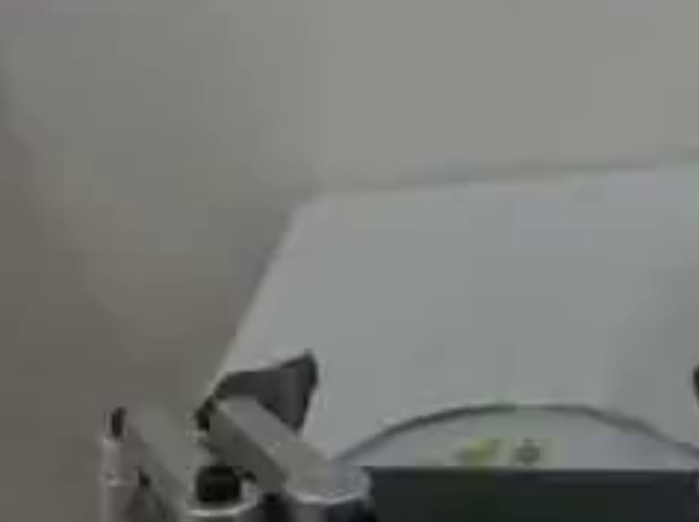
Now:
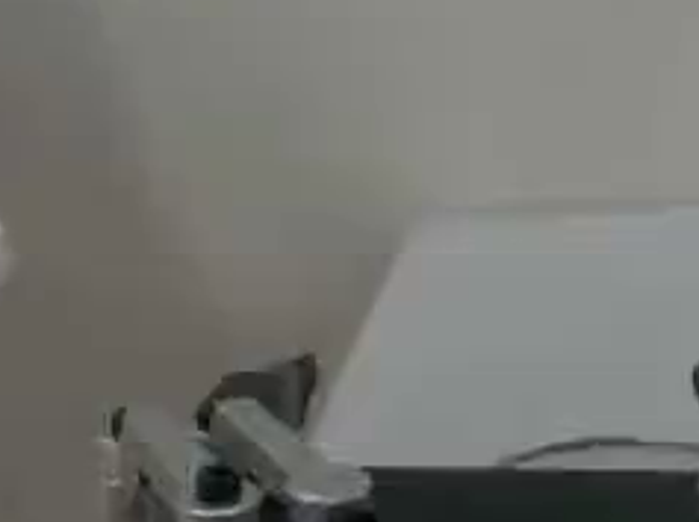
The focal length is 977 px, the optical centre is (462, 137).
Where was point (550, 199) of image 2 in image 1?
[442, 169]
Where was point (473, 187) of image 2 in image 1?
[364, 159]
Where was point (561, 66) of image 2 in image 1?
[449, 34]
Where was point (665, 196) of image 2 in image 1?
[556, 163]
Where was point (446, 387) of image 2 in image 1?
[331, 362]
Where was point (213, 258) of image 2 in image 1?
[100, 240]
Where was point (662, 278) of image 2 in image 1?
[551, 245]
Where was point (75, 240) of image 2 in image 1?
out of view
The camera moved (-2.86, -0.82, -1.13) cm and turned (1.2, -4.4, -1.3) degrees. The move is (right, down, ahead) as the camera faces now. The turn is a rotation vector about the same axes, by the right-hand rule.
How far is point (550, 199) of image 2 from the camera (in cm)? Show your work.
Match in image 1: (442, 169)
Lens distortion: small
Corrected for the turn = (442, 169) rotated by (-1.2, 4.4, 1.3) degrees = (516, 190)
Parallax in x = 516 − 550 = -34 px
Pixels from centre = 516 − 462 = 54 px
Depth = (focal length × move right − pixels from centre × move ahead) / parallax = (977 × (-2.86) − 54 × (-1.13)) / (-34) = (-2794.22 − (-61.02)) / (-34) = -2733.2 / (-34) = 80.4 cm
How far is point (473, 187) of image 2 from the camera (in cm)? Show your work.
Match in image 1: (364, 159)
Lens distortion: small
Corrected for the turn = (364, 159) rotated by (-1.2, 4.4, 1.3) degrees = (439, 178)
Parallax in x = 439 − 473 = -34 px
Pixels from centre = 439 − 462 = -23 px
Depth = (focal length × move right − pixels from centre × move ahead) / parallax = (977 × (-2.86) − (-23) × (-1.13)) / (-34) = (-2794.22 − 25.99) / (-34) = -2820.21 / (-34) = 82.9 cm
